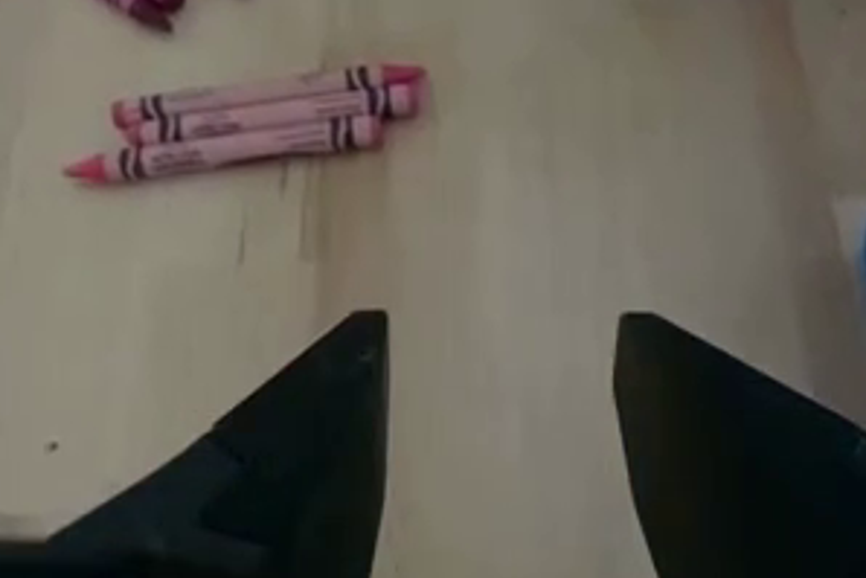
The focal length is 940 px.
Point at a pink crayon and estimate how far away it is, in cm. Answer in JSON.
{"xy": [344, 135], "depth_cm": 26.4}
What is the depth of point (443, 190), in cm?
26.1
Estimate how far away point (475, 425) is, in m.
0.232
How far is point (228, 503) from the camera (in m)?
0.063
